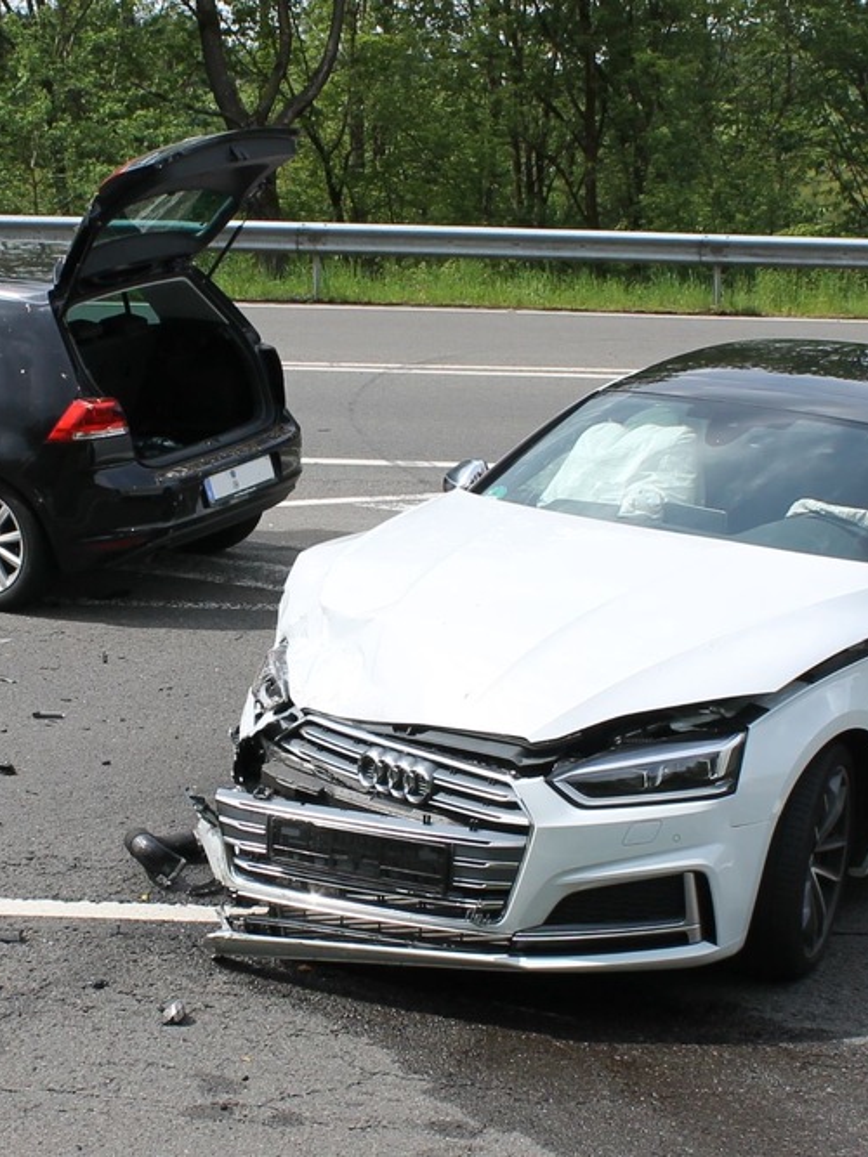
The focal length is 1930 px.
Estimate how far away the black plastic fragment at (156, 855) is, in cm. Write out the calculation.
Edge pixels: (124, 846), (198, 847)
Real size ≈ 22.3 cm
Size in pixels = √((198 − 124)² + (847 − 846)²) = 74 px
Distance from the camera = focal length × real size ÷ size in pixels = 1930 × 22.3 ÷ 74 = 581.6 cm
